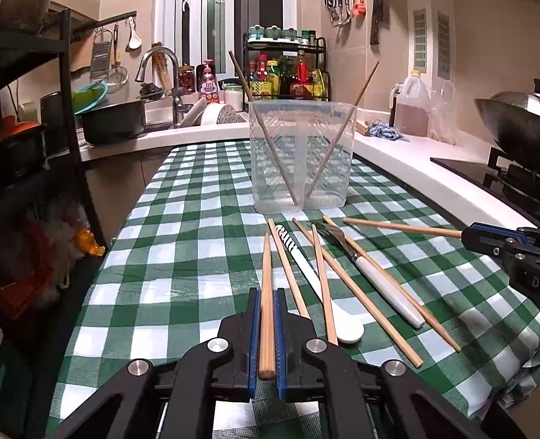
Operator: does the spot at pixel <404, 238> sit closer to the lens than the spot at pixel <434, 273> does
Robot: no
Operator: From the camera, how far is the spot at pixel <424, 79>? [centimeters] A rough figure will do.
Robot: 77 centimeters
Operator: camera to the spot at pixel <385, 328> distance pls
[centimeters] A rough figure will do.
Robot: 18 centimeters
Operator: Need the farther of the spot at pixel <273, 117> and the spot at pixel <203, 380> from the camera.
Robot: the spot at pixel <273, 117>
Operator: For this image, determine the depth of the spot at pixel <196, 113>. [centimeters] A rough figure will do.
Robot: 91 centimeters
